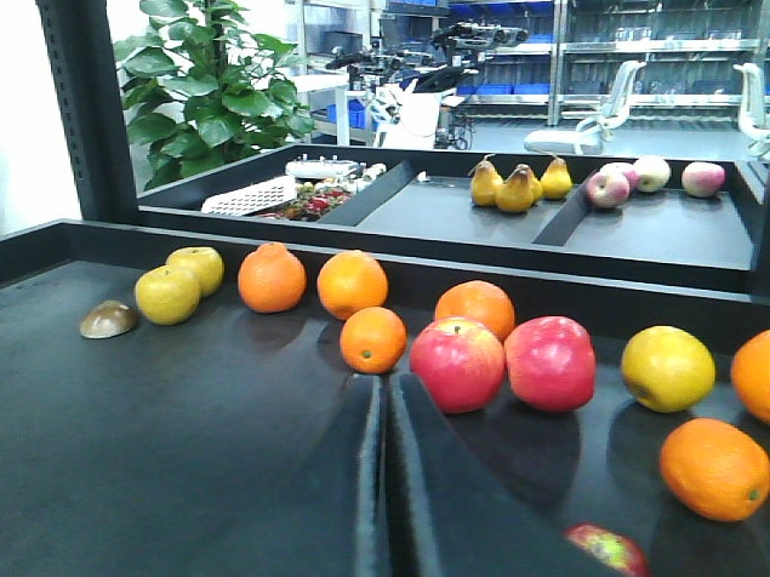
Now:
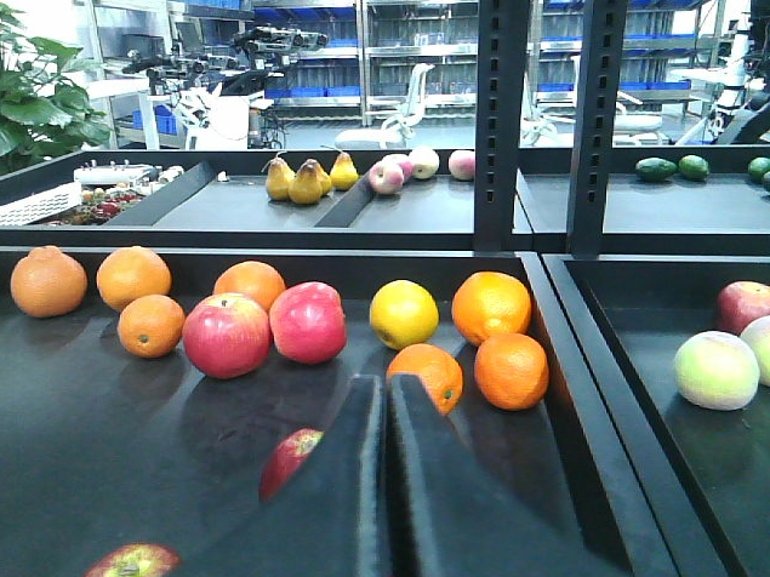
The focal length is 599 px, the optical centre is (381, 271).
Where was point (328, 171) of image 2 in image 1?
[538, 178]
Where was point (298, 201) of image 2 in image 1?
[506, 209]
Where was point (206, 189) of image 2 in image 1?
[407, 189]
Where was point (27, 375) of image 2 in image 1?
[251, 375]
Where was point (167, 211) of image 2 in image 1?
[371, 211]
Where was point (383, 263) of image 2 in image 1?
[631, 297]
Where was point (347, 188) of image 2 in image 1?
[559, 198]
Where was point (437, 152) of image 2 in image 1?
[668, 162]
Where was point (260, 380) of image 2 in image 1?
[489, 421]
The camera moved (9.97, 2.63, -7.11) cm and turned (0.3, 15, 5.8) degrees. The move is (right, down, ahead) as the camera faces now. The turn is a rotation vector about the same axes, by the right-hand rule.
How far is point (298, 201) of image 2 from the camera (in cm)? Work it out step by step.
Same point in image 1: (506, 209)
Lens distortion: small
Without the rotation = (506, 209) rotated by (-0.3, -15, -5.8) degrees = (341, 209)
Parallax in x = 341 − 298 = 43 px
Pixels from centre = 341 − 381 = -40 px
Depth = (focal length × move right − pixels from centre × move ahead) / parallax = (599 × 9.97 − (-40) × (-7.11)) / 43 = (5972.03 − 284.4) / 43 = 5687.63 / 43 = 132.3 cm
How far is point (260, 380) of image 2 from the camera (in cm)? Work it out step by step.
Same point in image 1: (489, 421)
Lens distortion: small
Without the rotation = (489, 421) rotated by (-0.3, -15, -5.8) degrees = (346, 418)
Parallax in x = 346 − 260 = 86 px
Pixels from centre = 346 − 381 = -35 px
Depth = (focal length × move right − pixels from centre × move ahead) / parallax = (599 × 9.97 − (-35) × (-7.11)) / 86 = (5972.03 − 248.85) / 86 = 5723.18 / 86 = 66.5 cm
